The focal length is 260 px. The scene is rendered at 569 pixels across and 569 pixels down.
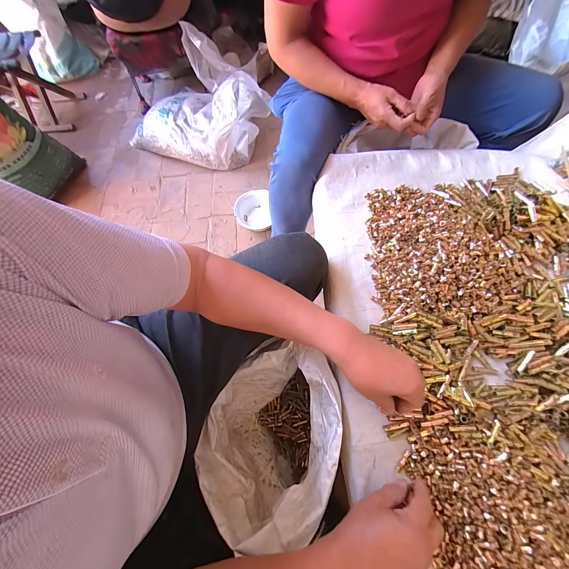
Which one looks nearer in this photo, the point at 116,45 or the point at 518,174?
the point at 518,174

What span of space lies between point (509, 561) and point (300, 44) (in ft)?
2.974

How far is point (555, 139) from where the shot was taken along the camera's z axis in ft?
2.007

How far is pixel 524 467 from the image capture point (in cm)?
36.6

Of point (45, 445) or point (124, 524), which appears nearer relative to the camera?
point (45, 445)

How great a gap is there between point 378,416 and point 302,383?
35.9 centimetres

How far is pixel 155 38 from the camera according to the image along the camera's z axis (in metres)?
0.931

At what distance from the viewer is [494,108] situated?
0.672 metres

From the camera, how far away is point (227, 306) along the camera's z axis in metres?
0.355

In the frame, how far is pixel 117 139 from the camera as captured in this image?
1.204m

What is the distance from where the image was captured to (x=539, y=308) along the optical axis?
45.3 centimetres

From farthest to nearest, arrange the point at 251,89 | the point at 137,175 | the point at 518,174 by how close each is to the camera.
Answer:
the point at 137,175 > the point at 251,89 > the point at 518,174

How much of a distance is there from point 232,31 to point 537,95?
120.4cm

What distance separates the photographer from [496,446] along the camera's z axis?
15.06 inches

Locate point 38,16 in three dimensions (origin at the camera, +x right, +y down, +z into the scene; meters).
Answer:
(-0.971, -1.059, 1.037)

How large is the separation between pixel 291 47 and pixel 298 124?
16.9 centimetres

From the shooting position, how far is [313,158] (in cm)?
55.7

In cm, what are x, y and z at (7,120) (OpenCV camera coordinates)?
(-87.8, -52.0, 83.2)

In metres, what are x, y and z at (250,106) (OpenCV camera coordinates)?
(-0.137, -0.711, 1.046)

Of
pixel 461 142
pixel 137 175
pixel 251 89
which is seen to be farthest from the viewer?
pixel 137 175

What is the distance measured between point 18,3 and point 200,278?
1596 millimetres

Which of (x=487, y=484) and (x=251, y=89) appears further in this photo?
(x=251, y=89)

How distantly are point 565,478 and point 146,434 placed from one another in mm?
586
